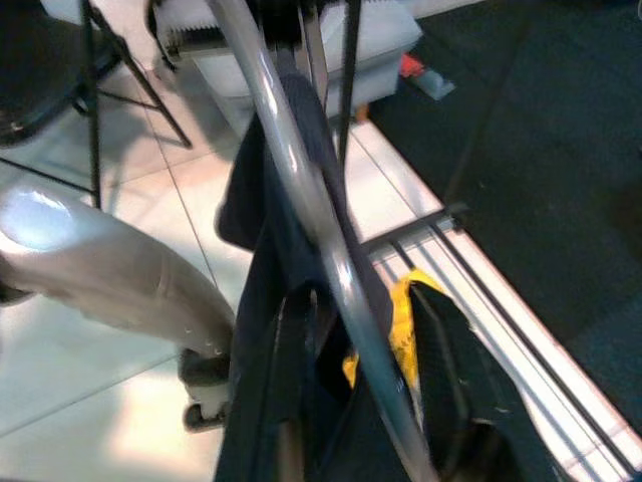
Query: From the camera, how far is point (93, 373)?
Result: 85.1 centimetres
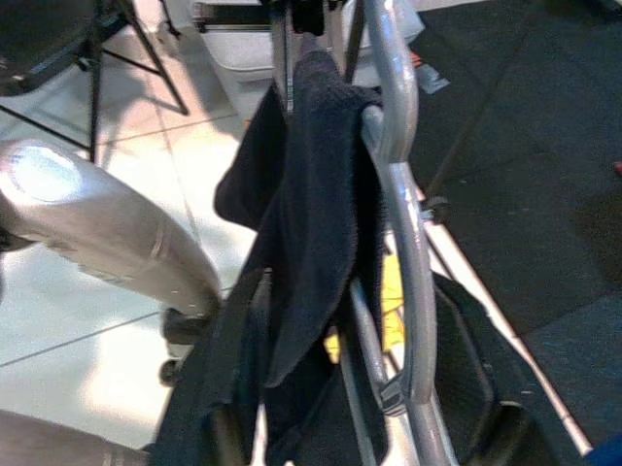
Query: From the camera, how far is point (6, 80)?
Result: 85.1 centimetres
